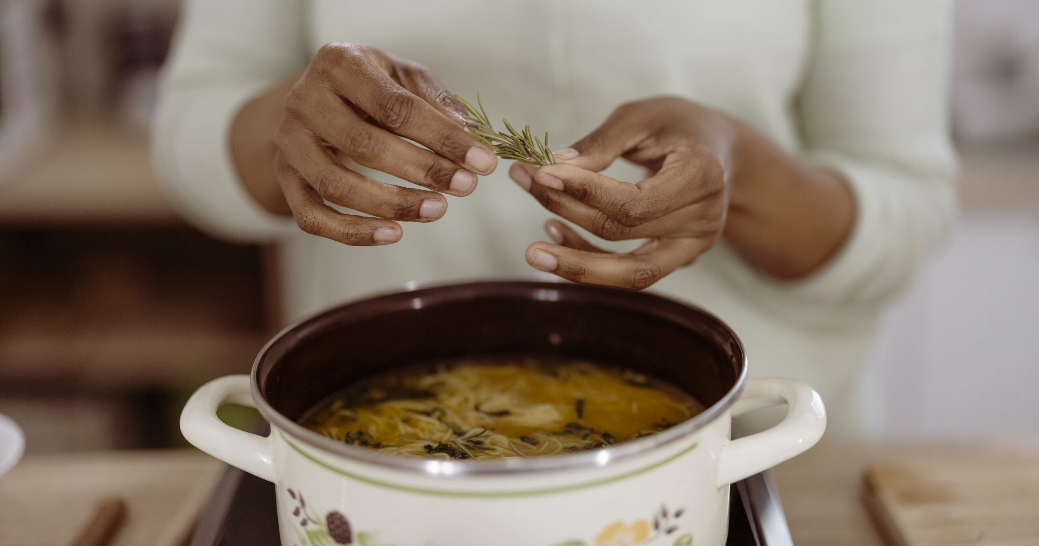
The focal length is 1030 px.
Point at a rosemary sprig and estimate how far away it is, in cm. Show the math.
Position in the image: (505, 139)
Edges: (455, 98), (554, 162)
Span in pixels = sqrt((554 - 455)**2 + (162 - 98)**2) = 118 px
Physical span ~ 6.0 cm
Depth = focal length * physical span / span in pixels = 1030 * 6.0 / 118 = 52.4 cm
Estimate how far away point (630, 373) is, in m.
0.61
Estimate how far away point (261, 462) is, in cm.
46.7
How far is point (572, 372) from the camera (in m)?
0.62
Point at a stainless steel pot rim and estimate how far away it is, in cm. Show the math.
Position in the image: (511, 462)
Edges: (258, 408), (719, 416)
Span in pixels = sqrt((719 - 258)**2 + (416 - 408)**2) = 461 px
Physical span ~ 17.8 cm
Depth = focal length * physical span / span in pixels = 1030 * 17.8 / 461 = 39.8 cm
